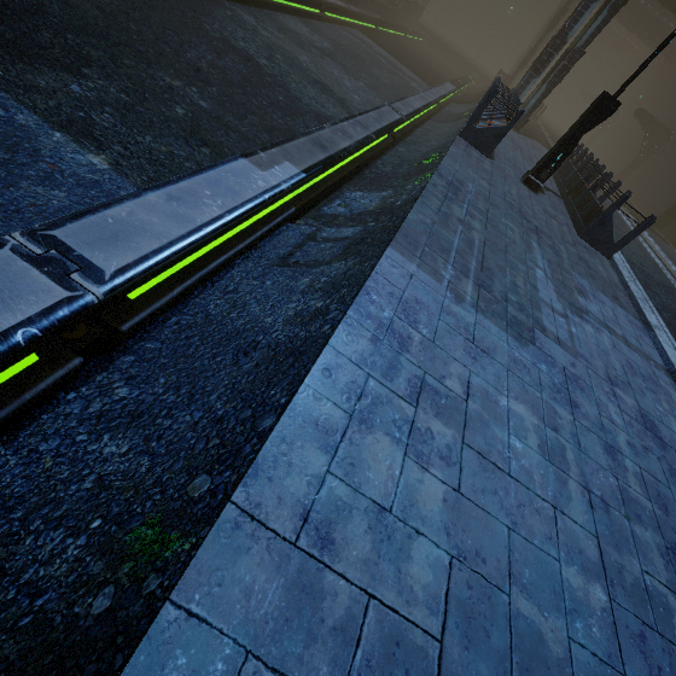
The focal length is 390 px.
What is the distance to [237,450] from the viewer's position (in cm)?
213

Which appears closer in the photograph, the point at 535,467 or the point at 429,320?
the point at 535,467

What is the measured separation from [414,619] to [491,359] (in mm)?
2482

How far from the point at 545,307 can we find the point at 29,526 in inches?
228

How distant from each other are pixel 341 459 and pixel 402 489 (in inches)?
16.4

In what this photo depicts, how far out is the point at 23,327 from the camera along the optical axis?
6.84 ft

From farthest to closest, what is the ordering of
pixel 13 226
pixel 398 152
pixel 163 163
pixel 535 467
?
pixel 398 152 > pixel 163 163 > pixel 13 226 > pixel 535 467

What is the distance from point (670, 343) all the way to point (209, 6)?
1360 centimetres

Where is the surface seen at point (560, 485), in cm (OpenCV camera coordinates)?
(173, 115, 302)

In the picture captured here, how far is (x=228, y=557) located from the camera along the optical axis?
158cm

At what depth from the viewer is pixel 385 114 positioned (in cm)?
937

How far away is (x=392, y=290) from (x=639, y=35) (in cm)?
5729

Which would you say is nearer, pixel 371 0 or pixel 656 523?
pixel 656 523

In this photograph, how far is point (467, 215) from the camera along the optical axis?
6.26 meters

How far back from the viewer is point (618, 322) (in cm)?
678

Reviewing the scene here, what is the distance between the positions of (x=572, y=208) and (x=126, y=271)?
495 inches

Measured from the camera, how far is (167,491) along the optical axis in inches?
80.8

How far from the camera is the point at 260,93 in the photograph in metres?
8.12

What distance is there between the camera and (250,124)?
6.92m

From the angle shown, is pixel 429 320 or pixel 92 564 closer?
pixel 92 564

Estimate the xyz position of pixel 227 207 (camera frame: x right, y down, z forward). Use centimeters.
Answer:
(-107, -127, 373)

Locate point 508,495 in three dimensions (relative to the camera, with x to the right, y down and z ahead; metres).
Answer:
(1.17, 1.08, 2.65)

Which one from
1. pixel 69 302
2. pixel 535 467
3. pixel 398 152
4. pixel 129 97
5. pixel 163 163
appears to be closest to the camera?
pixel 69 302
